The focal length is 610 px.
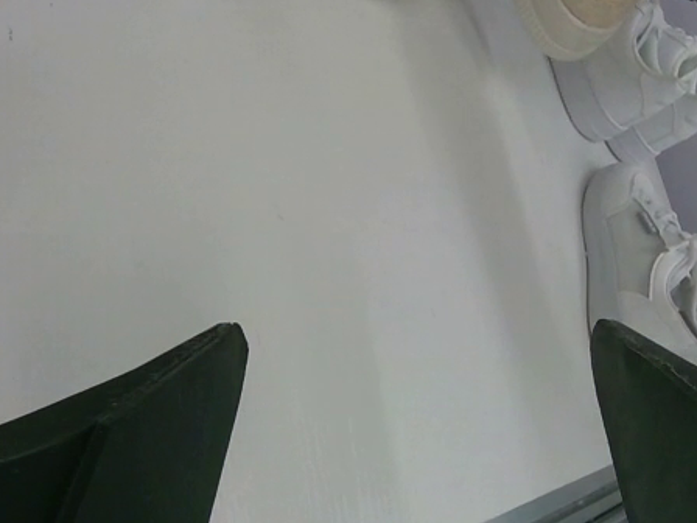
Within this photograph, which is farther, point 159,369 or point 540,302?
point 540,302

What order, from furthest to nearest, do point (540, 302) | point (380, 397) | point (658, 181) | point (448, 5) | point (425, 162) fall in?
point (658, 181) → point (448, 5) → point (540, 302) → point (425, 162) → point (380, 397)

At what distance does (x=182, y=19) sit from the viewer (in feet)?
1.16

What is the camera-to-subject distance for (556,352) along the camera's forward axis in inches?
19.06

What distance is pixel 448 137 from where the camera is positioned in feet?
1.58

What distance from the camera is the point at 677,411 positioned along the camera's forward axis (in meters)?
0.09

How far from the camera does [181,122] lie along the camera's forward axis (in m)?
0.33

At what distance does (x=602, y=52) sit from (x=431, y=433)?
45.7 cm

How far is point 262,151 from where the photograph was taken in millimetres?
359

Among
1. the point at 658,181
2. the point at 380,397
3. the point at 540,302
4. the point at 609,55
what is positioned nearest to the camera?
the point at 380,397

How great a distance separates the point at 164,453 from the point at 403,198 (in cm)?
33.4

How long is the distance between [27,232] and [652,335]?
0.46 metres

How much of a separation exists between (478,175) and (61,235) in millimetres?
322

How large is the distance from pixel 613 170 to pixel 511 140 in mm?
144

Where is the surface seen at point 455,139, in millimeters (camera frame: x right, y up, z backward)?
(87, 99, -488)

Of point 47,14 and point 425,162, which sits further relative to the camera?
point 425,162

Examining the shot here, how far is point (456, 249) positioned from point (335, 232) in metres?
0.11

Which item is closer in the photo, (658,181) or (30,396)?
(30,396)

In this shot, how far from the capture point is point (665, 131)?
2.103 feet

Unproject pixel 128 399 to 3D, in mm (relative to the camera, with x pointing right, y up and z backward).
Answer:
(-35, -22, -101)

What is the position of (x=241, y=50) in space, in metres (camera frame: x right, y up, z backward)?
(-0.063, 0.127, -0.374)

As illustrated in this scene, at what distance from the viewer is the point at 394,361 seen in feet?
1.22

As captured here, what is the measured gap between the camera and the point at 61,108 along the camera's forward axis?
293 millimetres
